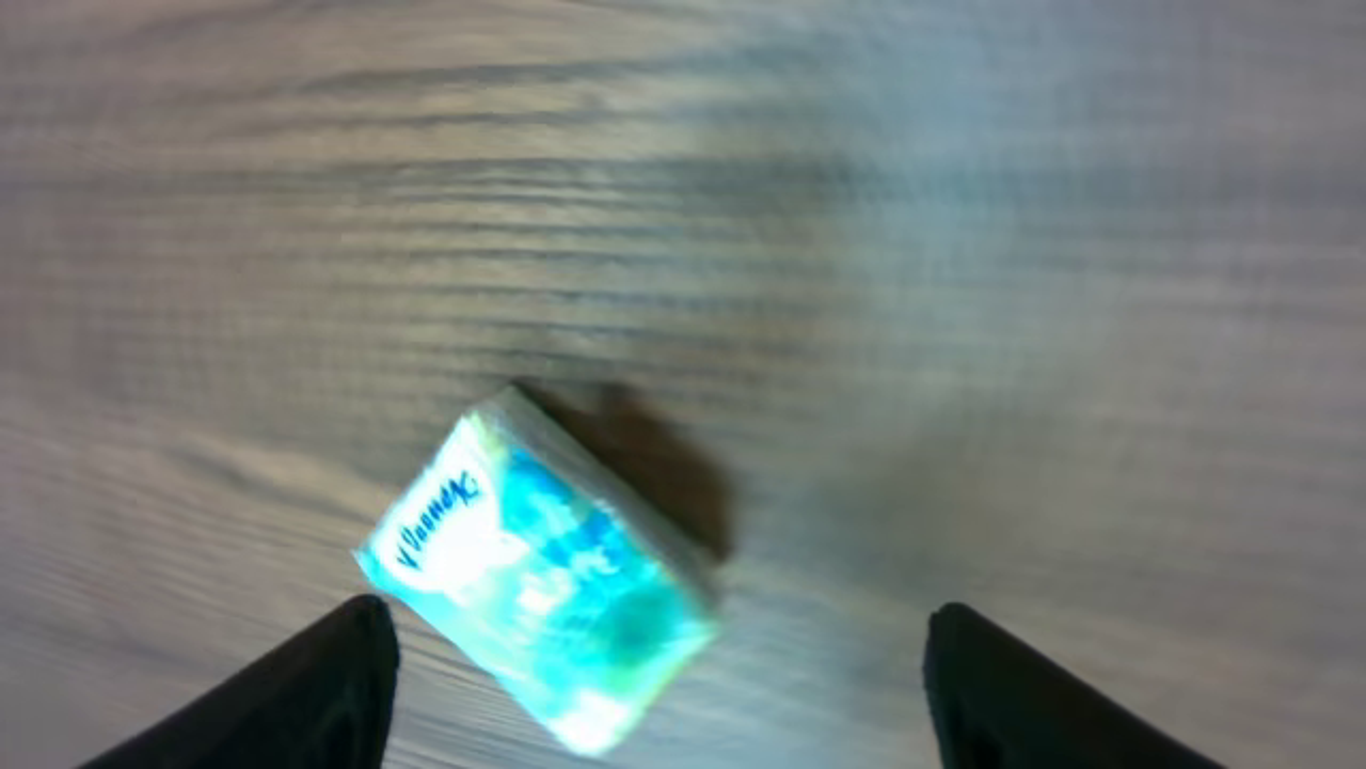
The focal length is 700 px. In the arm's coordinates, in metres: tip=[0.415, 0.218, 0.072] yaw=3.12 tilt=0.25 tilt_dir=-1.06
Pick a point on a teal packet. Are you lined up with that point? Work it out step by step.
Teal packet: at (523, 552)
Spot straight below the gripper: (719, 458)
Gap right in the image ~ -0.040 m
Gap up in the image ~ -0.014 m
Image right, in the arm's axes = (cos(yaw), sin(yaw)) = (cos(3.12), sin(3.12)) = (-1.000, 0.022)
Image up, in the arm's axes = (-sin(yaw), cos(yaw)) = (-0.022, -1.000)
Move = gap right * image right + gap up * image up = -0.040 * (-1.000, 0.022) + (-0.014) * (-0.022, -1.000) = (0.040, 0.013) m
Goal = tip + move = (0.415, 0.218) + (0.040, 0.013) = (0.455, 0.231) m
Length of the move = sqrt(0.040**2 + 0.013**2) = 0.042 m
Lined up (within 0.02 m)? 0.042 >= 0.02, so no
